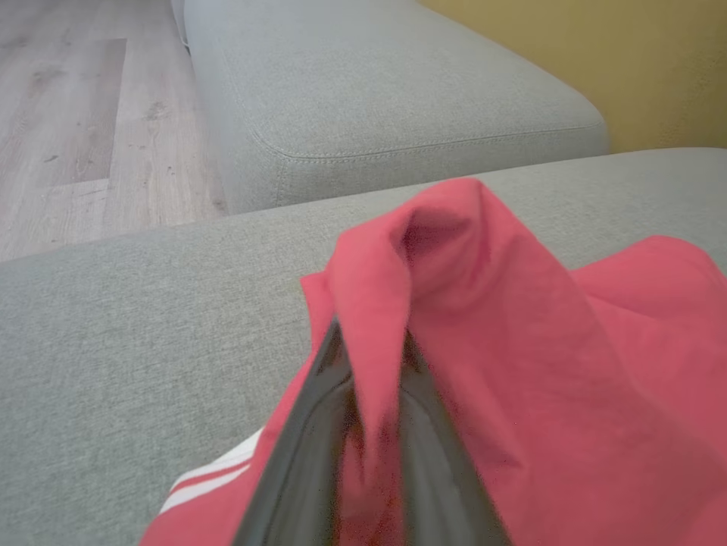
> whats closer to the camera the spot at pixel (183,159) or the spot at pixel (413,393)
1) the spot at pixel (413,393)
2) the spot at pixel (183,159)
1)
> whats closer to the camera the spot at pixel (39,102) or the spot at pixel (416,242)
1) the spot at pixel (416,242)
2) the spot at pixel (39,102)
1)
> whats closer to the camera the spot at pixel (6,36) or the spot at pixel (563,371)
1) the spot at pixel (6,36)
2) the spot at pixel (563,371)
2)
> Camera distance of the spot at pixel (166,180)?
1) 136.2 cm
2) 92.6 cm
2)
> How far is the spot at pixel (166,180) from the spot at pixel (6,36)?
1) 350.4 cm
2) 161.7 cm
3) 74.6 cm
2)
